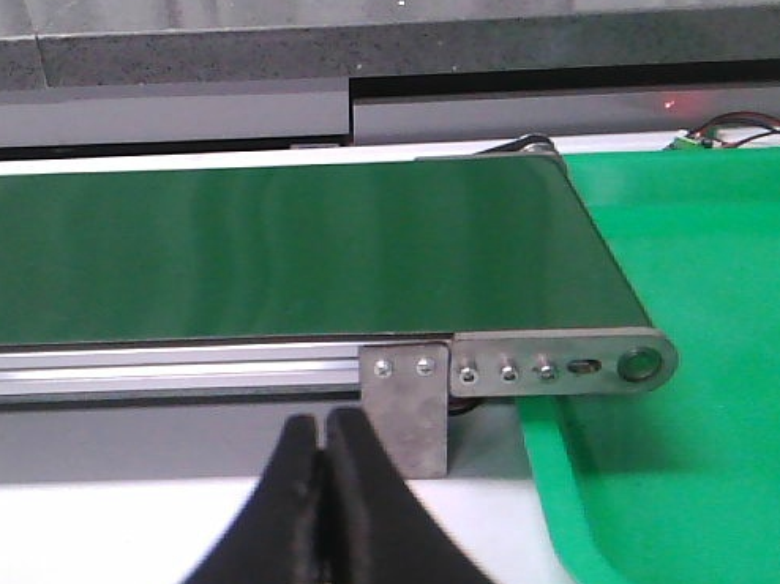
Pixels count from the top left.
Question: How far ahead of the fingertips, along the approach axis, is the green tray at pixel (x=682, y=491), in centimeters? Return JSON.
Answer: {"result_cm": 15.5}

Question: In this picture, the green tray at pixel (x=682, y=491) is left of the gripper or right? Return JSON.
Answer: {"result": "right"}

